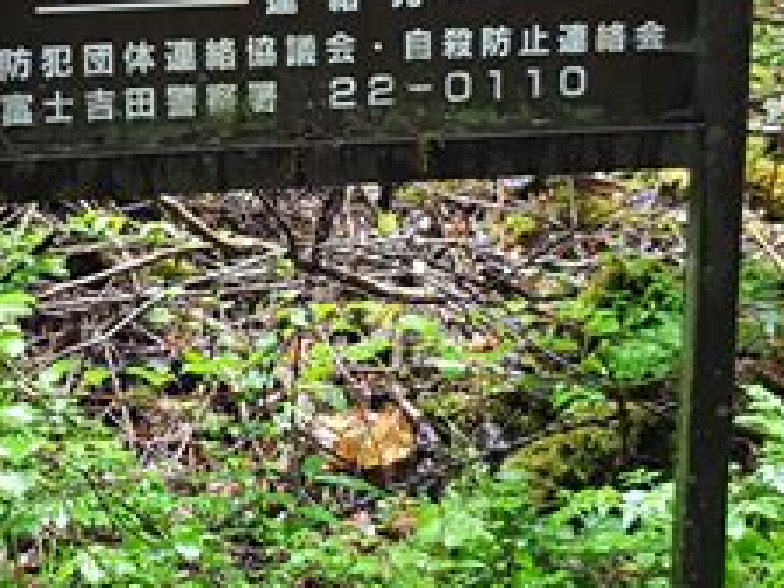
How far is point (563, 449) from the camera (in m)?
4.23
